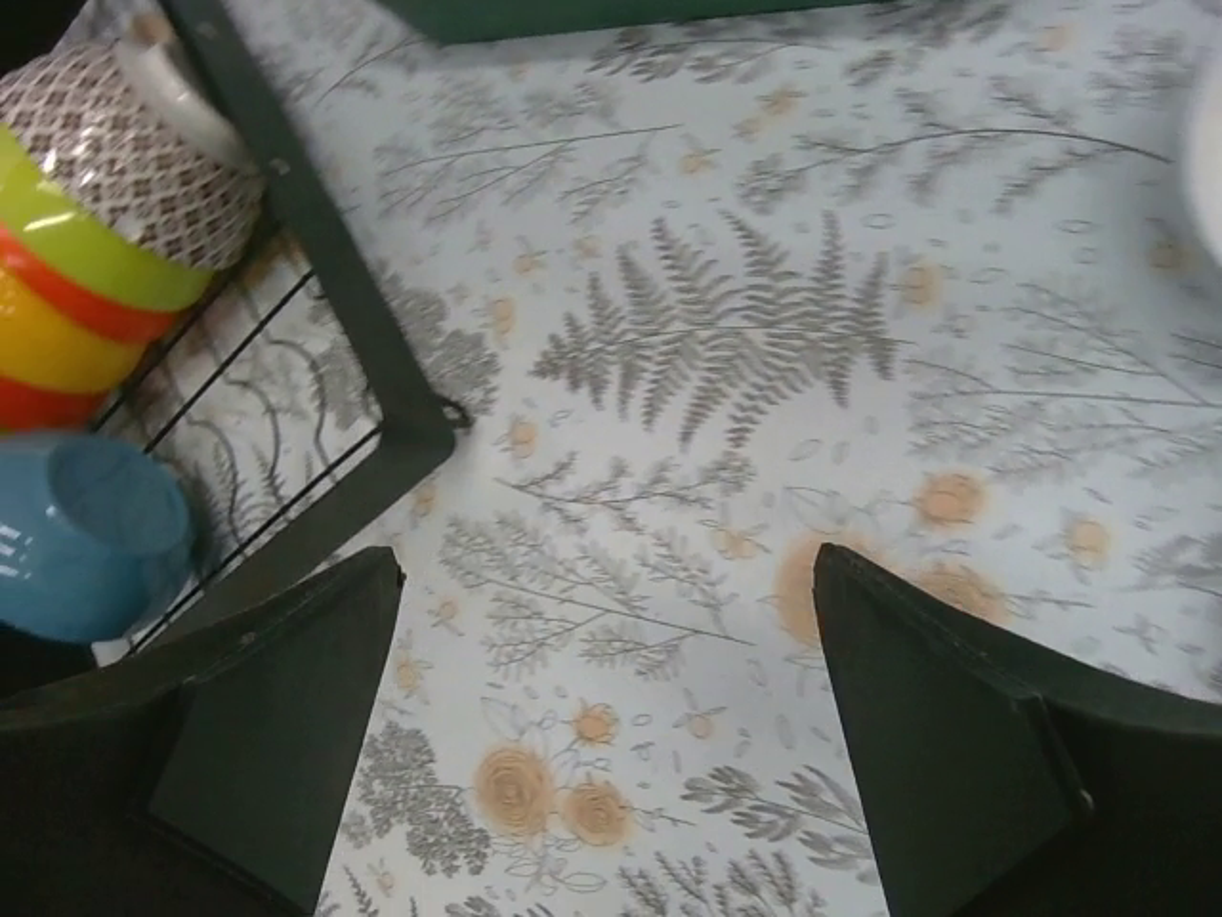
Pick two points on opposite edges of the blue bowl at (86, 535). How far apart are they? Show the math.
Actual size: about 10.2 cm
Edge pixels: (97, 436), (97, 640)
Apparent size = 640 - 436 = 204 px
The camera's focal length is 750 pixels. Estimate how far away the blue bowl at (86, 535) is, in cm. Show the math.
Depth = focal length * actual size / apparent size = 750 * 10.2 / 204 = 37.5 cm
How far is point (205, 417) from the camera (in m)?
0.435
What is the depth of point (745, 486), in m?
0.304
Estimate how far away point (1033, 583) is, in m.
0.261
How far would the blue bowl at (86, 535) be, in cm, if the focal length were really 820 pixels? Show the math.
Depth = focal length * actual size / apparent size = 820 * 10.2 / 204 = 41.0 cm
